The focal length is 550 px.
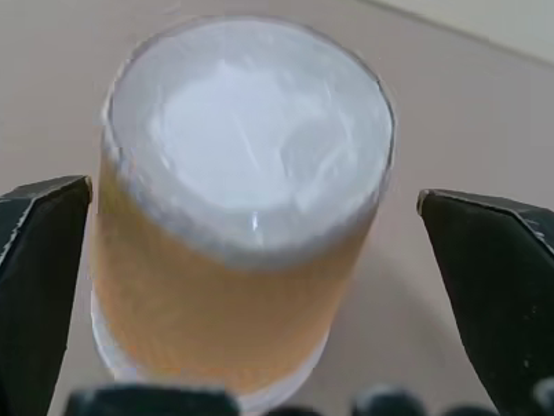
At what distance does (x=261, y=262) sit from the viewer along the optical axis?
9.2 centimetres

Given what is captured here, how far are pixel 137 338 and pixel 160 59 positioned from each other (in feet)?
0.18

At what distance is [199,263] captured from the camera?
9.2cm

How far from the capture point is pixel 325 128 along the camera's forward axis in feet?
0.34

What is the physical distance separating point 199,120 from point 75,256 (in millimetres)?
32

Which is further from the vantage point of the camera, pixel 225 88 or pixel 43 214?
pixel 225 88

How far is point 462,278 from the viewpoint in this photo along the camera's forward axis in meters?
0.09

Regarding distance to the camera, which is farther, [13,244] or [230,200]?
[230,200]

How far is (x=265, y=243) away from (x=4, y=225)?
40 millimetres

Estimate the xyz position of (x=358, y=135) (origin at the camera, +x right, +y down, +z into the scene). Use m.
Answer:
(0.016, -0.014, 0.107)

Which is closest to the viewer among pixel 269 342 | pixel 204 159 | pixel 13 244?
pixel 13 244

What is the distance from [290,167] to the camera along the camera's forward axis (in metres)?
0.09

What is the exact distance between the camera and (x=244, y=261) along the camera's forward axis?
91 mm

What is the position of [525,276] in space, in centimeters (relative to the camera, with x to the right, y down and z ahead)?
(3.3, 0.9, 7.7)

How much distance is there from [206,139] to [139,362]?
0.05 m

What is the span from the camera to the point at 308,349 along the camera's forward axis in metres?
0.12

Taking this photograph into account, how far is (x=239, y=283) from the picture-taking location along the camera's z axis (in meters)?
0.10

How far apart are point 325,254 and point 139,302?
0.04 m

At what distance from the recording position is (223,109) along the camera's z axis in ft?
0.31

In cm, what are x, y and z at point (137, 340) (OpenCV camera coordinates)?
(-2.8, 2.7, 11.0)

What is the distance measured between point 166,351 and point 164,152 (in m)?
0.04

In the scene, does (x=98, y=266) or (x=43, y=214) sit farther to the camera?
(x=98, y=266)

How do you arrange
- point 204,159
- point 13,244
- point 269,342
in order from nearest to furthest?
point 13,244, point 204,159, point 269,342
